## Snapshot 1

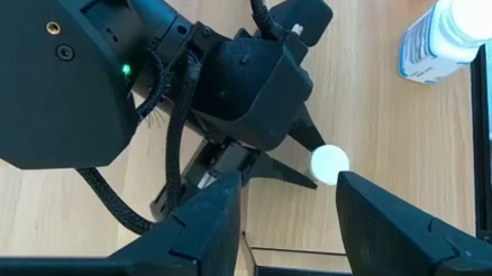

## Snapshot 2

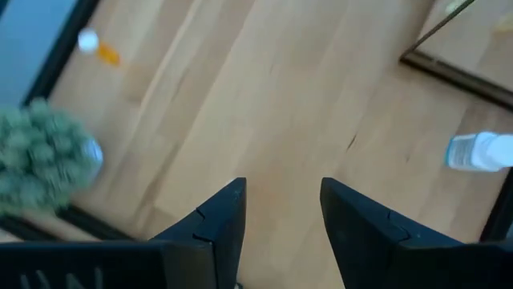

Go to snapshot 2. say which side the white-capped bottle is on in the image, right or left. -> right
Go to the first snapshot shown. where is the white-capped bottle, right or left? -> right
